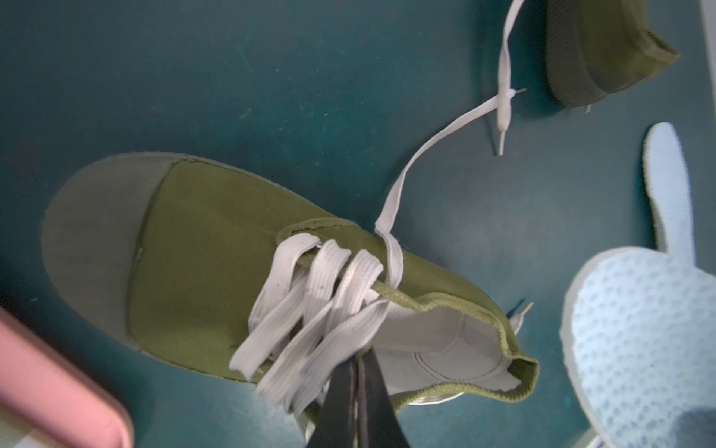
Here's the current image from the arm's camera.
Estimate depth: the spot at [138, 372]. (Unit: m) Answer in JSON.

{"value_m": 0.142}

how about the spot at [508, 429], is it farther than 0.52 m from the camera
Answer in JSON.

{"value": false}

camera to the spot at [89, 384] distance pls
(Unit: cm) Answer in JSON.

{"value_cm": 13.3}

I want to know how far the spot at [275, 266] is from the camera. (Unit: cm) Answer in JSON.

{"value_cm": 9.6}

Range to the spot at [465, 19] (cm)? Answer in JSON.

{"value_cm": 21.1}

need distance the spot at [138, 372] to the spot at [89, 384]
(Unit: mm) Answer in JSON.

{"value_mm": 20}

